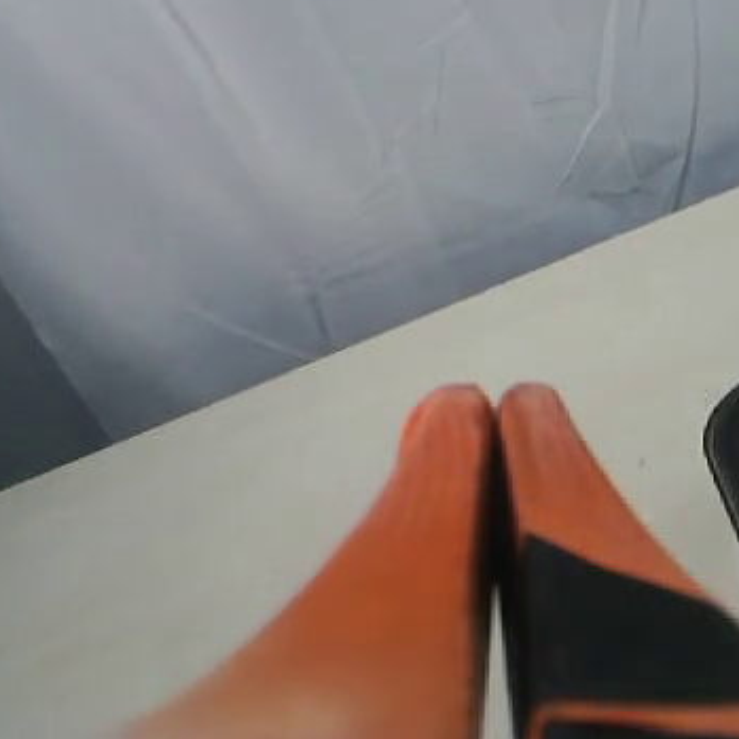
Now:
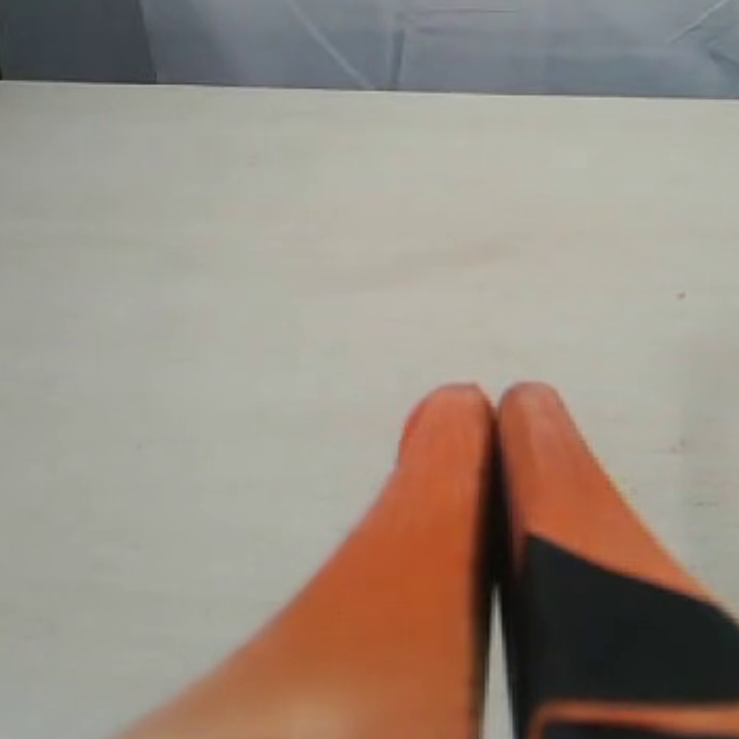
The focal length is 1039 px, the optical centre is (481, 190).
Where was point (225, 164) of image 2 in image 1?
[192, 504]
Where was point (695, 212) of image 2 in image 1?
[627, 366]
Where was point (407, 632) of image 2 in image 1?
on the gripper
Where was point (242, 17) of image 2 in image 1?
[162, 344]
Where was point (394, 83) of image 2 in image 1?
[328, 342]
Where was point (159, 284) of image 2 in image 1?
[168, 666]
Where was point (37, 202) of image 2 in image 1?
[29, 626]
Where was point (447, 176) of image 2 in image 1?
[398, 426]
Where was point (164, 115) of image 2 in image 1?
[121, 476]
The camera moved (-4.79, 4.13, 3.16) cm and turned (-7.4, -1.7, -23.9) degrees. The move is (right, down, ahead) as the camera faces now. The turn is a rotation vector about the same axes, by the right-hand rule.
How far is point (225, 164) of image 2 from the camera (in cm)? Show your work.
Match in image 1: (192, 504)
Lens distortion: small
Without the rotation = (192, 504) rotated by (7.4, 1.7, 23.9) degrees = (158, 232)
Disparity in y = 232 - 164 = 68 px
Pixels from centre = 232 - 190 = 42 px
Depth = (focal length * move down - pixels from centre * move ahead) / disparity = (1039 * 4.13 - 42 * 3.16) / 68 = (4291.07 - 132.72) / 68 = 4158.35 / 68 = 61.2 cm
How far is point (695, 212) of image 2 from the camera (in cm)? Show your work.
Match in image 1: (627, 366)
Lens distortion: small
Without the rotation = (627, 366) rotated by (7.4, 1.7, 23.9) degrees = (599, 284)
Disparity in x = 599 - 695 = -96 px
Pixels from centre = 599 - 481 = 118 px
Depth = (focal length * move right - pixels from centre * move ahead) / disparity = (1039 * (-4.79) - 118 * 3.16) / (-96) = (-4976.81 - 372.88) / (-96) = -5349.69 / (-96) = 55.7 cm
